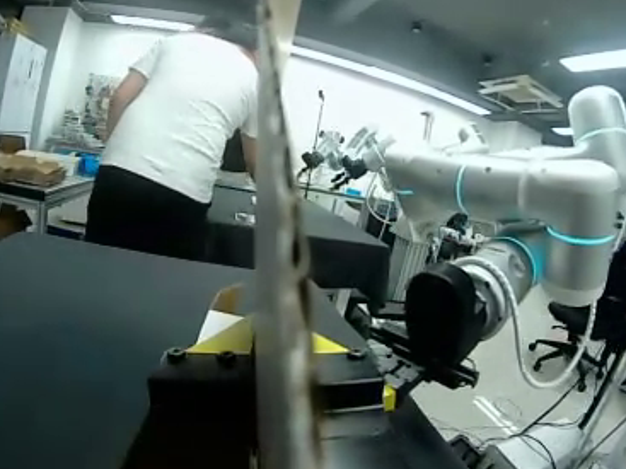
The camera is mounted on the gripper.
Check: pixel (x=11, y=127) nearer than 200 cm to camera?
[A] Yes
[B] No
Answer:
B
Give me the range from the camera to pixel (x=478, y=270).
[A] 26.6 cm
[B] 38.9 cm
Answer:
B
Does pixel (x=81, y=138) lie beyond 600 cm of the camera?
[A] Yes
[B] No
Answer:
B
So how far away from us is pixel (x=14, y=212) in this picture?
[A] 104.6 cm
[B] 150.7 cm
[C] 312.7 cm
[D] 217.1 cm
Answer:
B
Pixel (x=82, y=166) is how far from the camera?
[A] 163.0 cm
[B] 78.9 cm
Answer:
A
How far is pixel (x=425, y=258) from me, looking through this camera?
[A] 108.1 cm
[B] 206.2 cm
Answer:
B
